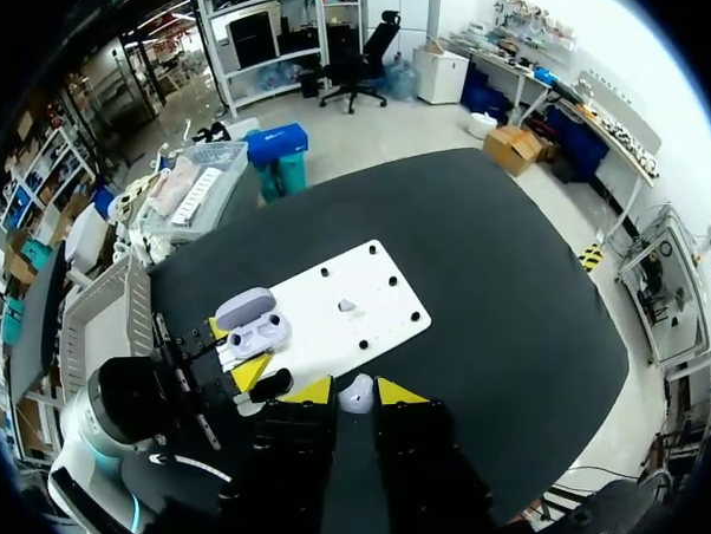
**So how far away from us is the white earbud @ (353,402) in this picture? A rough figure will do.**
10 centimetres

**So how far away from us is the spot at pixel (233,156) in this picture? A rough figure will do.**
70 centimetres

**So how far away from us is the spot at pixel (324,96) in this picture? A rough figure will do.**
216 centimetres

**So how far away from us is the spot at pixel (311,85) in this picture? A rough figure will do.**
227 centimetres

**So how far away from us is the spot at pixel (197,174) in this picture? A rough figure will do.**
71 centimetres

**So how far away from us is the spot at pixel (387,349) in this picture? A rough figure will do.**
31 centimetres

